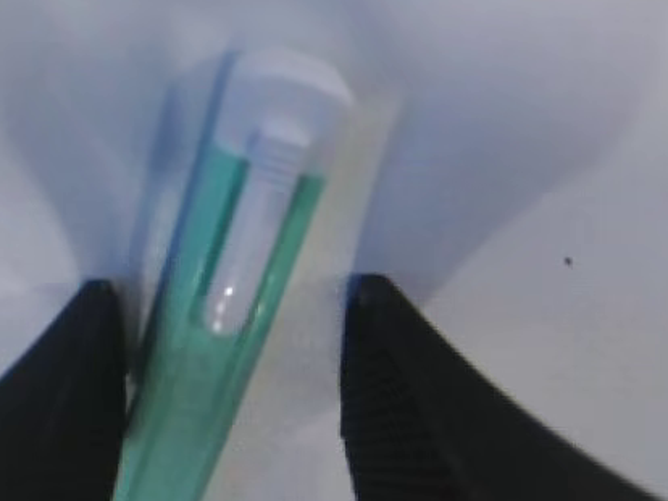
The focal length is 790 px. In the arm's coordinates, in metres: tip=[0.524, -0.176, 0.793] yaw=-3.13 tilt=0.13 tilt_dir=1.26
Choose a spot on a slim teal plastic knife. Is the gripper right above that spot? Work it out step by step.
Slim teal plastic knife: pixel (267, 157)
Spot straight below the gripper: (228, 302)
Error right in the image ≈ 0.004 m
Error up in the image ≈ 0.034 m
Image right, in the arm's axes = (cos(yaw), sin(yaw)) = (cos(-3.13), sin(-3.13)) = (-1.000, -0.012)
Image up, in the arm's axes = (-sin(yaw), cos(yaw)) = (0.012, -1.000)
Move = error right · image right + error up · image up = 0.004 · (-1.000, -0.012) + 0.034 · (0.012, -1.000) = (-0.004, -0.034) m
New position = tip + move = (0.524, -0.176) + (-0.004, -0.034) = (0.520, -0.210) m
Length of the move = √((-0.004)² + (-0.034)²) = 0.034 m
Lined up (within 0.02 m)? 0.034 ≥ 0.02, so no
